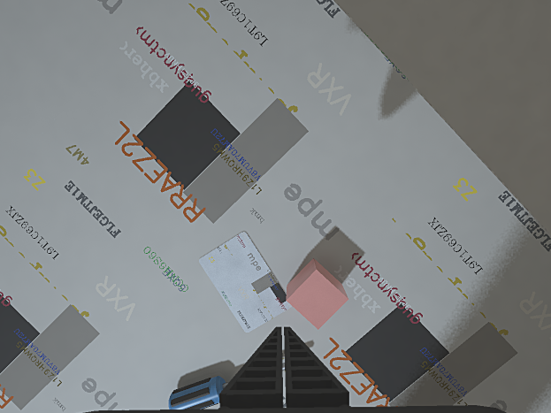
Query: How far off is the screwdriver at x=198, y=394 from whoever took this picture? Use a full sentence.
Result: The distance between the camera and the screwdriver at x=198, y=394 comes out to 304 millimeters.
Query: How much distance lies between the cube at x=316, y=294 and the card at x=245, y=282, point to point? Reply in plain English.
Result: Straight-line distance, the cube at x=316, y=294 to the card at x=245, y=282: 74 millimeters.
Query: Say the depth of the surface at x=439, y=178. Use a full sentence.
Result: In this image, the depth of the surface at x=439, y=178 is roughly 294 millimeters.
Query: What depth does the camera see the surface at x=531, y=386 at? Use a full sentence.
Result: The range from the camera to the surface at x=531, y=386 is 310 millimeters.
